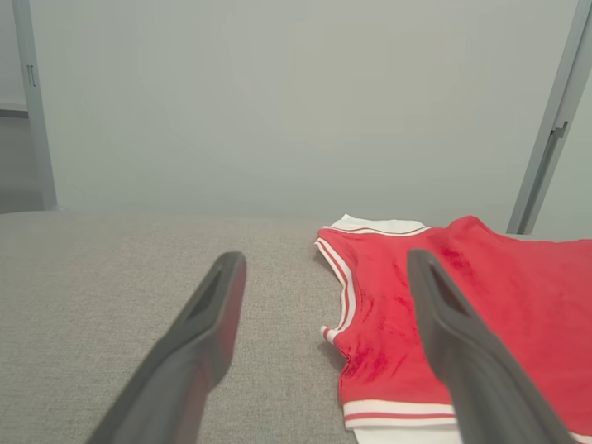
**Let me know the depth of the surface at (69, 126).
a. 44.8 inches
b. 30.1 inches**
b

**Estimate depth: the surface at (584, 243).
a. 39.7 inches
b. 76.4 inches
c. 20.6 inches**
c

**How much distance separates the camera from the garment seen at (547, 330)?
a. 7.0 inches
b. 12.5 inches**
b

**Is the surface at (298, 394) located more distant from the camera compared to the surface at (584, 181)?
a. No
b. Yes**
a

